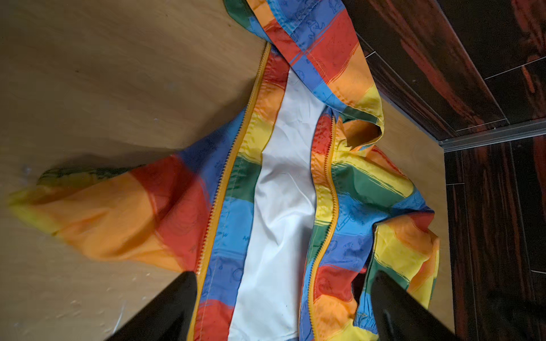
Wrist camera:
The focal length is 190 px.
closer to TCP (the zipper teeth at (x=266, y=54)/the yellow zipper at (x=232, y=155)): the yellow zipper
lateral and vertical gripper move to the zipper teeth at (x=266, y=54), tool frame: left 19 millimetres; up 109 millimetres
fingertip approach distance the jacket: 139 millimetres
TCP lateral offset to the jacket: right 3 millimetres
